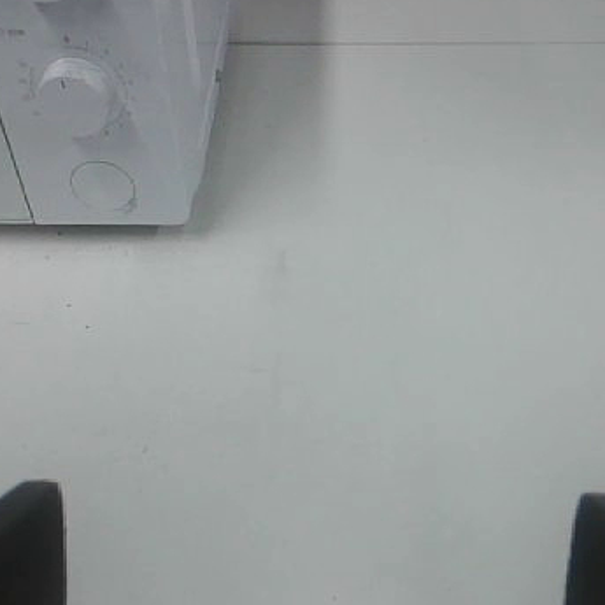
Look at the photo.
- The gripper must shift which way to line up with the white microwave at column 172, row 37, left or right? Use a full sentence.
- Horizontally, the white microwave is offset from the gripper to the left.
- Distance from the jaw tips to the white microwave along the approach axis? A rough figure will do. Use a full sentence.
- Projected onto the approach axis, the distance from the fingertips to the white microwave comes to 38 centimeters.
- What is the projected distance from the fingertips to the round button along the approach direction? A rough figure will do. Use a full sentence.
- Depth-wise, along the approach, the round button lies in front of the fingers by 39 centimeters.
- Please say whether the round button lies to the right of the robot's hand. Answer yes or no.
- no
